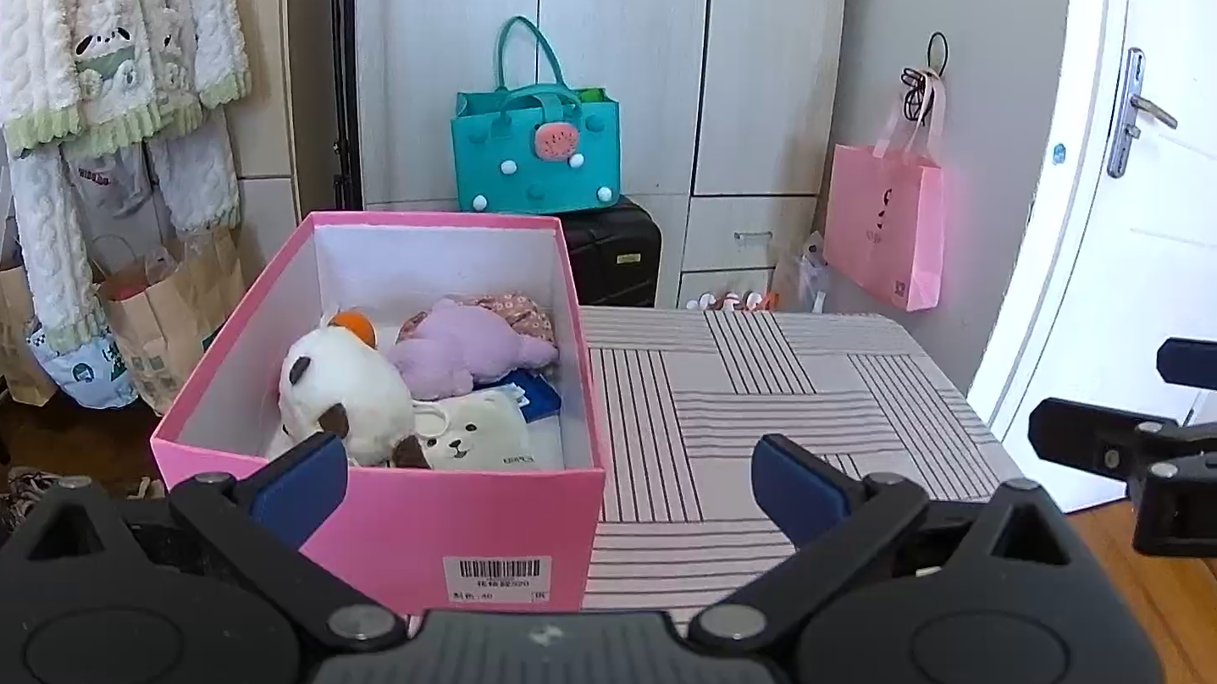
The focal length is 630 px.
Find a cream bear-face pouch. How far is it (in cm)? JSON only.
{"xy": [481, 440], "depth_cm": 37.2}
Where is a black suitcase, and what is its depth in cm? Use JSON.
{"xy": [616, 261], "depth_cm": 113.8}
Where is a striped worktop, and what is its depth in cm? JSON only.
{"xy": [777, 395], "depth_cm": 47.6}
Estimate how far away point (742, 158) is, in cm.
133.2
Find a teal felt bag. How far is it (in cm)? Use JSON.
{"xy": [534, 157], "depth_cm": 107.1}
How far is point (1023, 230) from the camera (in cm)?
76.2
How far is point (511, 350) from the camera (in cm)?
43.7
